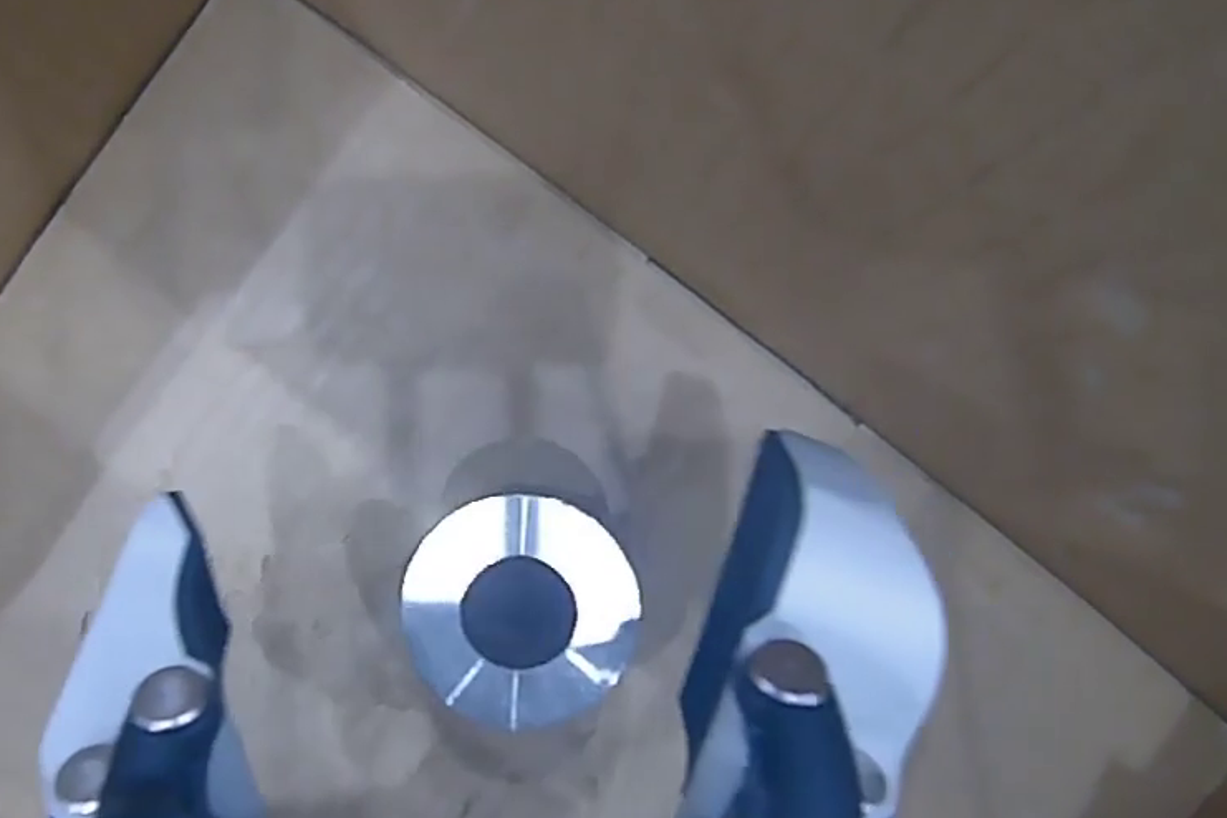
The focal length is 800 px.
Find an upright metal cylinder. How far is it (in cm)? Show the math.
Pixel: (517, 611)
Opposite edges: (520, 490), (520, 729)
Apparent size = 729 - 490 = 239 px
True size ~ 3.6 cm
Depth = focal length * true size / apparent size = 800 * 3.6 / 239 = 12.1 cm
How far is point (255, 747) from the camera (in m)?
0.178
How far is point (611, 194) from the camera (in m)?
0.150
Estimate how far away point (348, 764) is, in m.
0.177
